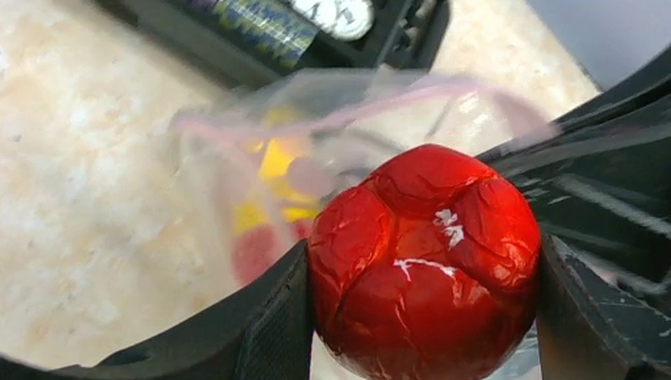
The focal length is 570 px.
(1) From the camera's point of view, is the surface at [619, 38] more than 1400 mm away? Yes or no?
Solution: no
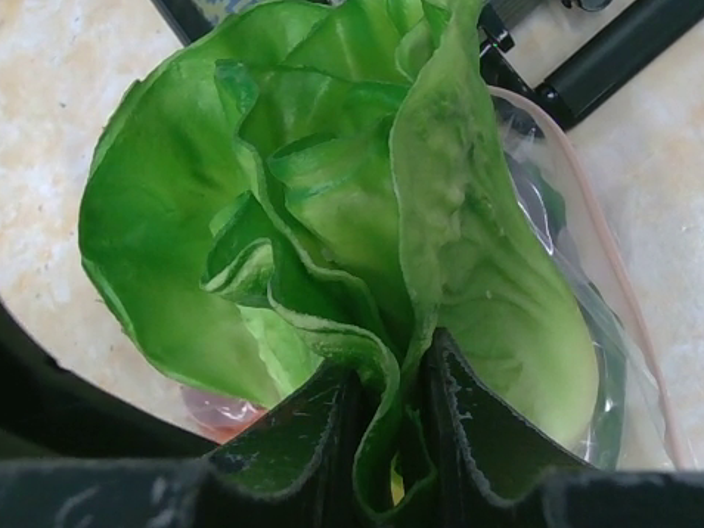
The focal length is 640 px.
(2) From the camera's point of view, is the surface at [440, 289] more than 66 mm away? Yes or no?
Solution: yes
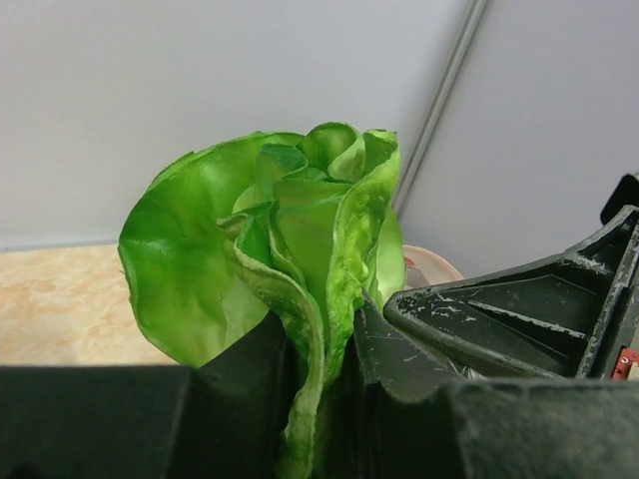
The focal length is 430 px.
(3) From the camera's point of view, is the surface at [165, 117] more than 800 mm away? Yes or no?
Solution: no
